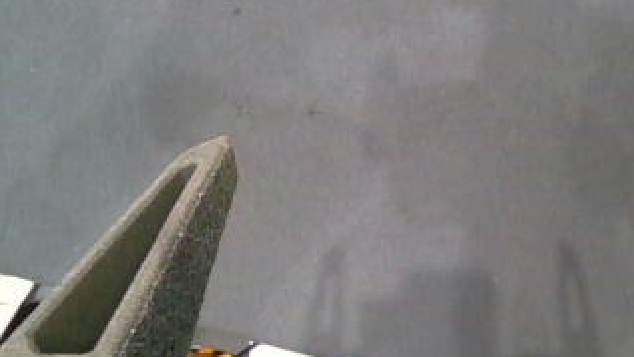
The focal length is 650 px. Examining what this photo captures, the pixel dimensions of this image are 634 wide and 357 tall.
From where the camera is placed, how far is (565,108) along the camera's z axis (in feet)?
0.909

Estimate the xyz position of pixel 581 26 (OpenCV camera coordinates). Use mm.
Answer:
(120, -69, 280)

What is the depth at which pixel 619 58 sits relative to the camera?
0.275 metres

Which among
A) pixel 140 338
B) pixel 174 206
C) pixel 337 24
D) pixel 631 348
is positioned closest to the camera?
pixel 140 338

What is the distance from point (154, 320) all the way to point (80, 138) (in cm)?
23.9

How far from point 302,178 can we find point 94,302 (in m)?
0.201

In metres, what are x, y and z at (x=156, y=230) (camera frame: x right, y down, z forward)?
(-0.024, 0.008, 0.106)

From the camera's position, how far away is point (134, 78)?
1.025 ft

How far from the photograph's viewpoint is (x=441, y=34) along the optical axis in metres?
0.290

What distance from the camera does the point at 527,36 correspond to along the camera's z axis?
28.3 centimetres

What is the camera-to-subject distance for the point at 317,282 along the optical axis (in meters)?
0.288

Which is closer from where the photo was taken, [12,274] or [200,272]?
[200,272]

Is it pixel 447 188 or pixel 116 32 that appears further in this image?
pixel 116 32

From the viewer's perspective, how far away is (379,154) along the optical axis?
289mm

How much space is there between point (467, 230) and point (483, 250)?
11 mm

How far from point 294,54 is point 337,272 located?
0.100 meters

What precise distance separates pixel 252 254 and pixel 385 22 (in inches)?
4.73

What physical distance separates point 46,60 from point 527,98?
0.724 ft

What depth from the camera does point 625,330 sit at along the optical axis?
26.3 centimetres

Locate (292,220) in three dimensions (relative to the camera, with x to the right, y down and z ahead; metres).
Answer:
(-0.010, 0.019, 0.293)

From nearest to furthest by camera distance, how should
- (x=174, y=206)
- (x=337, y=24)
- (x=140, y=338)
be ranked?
1. (x=140, y=338)
2. (x=174, y=206)
3. (x=337, y=24)

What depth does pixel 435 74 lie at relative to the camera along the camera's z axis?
289 mm

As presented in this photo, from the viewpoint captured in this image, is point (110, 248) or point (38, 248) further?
point (38, 248)
